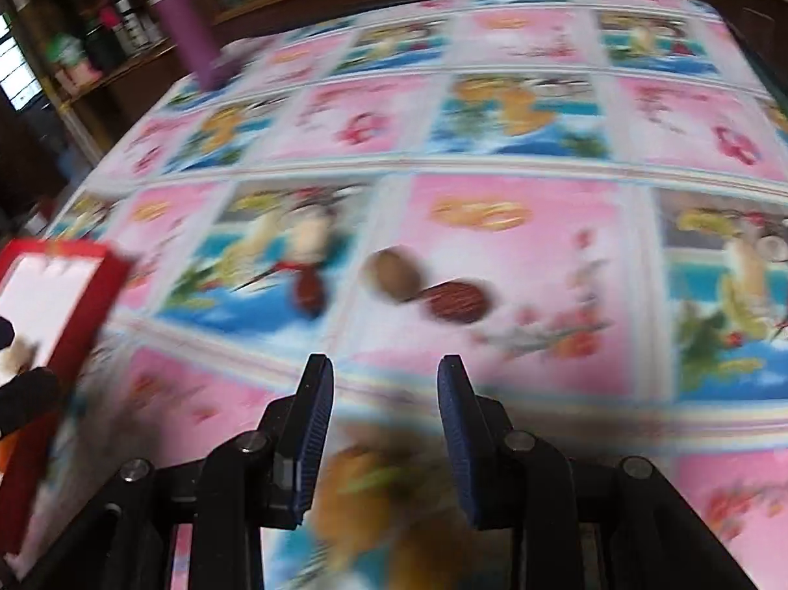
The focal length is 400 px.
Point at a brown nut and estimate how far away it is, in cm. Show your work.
Location: (459, 302)
Edge pixels: (424, 298), (490, 304)
Size in the image = √((490 - 424)² + (304 - 298)²) = 66 px
Actual size ≈ 2.9 cm
Distance = focal length · actual size / size in the image = 400 · 2.9 / 66 = 17.6 cm
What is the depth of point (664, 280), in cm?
15.6
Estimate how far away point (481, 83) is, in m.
0.306
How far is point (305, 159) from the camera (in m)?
0.295
